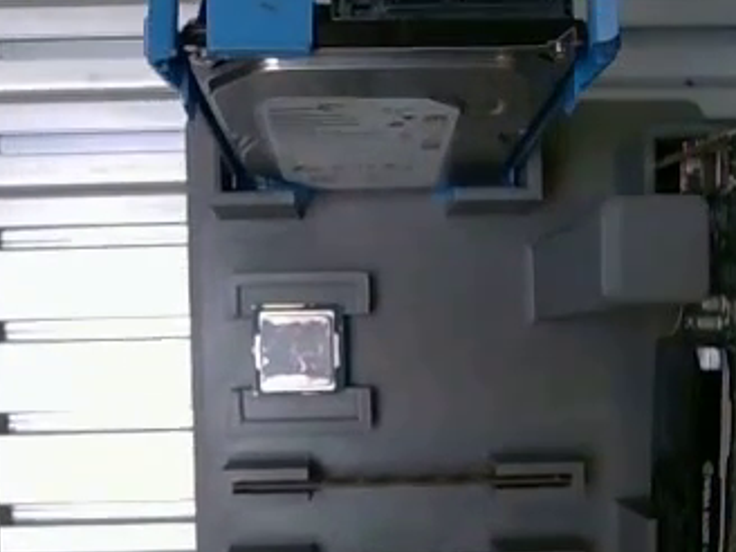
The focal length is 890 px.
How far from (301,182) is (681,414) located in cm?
16.9

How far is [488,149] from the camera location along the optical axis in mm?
308

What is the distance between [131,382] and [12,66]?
143 mm

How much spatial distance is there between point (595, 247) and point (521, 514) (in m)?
0.16

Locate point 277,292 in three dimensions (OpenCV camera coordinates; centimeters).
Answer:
(-3.7, 0.7, 36.1)

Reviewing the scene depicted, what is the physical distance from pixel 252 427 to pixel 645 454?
165 millimetres

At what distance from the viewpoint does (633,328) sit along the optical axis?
372 mm

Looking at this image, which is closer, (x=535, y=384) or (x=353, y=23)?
(x=353, y=23)

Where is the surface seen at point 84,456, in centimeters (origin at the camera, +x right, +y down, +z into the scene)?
(-12.1, 7.7, 37.1)

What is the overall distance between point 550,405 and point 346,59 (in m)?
0.19

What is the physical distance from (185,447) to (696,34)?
27.9cm

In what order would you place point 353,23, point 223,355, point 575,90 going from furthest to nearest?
point 223,355 > point 575,90 > point 353,23

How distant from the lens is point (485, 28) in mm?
230

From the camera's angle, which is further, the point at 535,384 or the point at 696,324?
the point at 535,384

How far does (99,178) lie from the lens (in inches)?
14.99

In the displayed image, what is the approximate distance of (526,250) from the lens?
14.71 inches

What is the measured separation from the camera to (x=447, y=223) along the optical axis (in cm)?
37.3

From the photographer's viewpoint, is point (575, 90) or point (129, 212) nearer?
point (575, 90)

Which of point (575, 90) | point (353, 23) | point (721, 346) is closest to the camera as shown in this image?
point (353, 23)

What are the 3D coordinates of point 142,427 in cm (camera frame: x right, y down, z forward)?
(-9.6, 6.5, 37.2)

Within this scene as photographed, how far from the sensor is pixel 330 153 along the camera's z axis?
31.0 centimetres

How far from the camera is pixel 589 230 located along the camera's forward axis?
0.25 meters

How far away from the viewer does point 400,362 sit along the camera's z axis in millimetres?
368
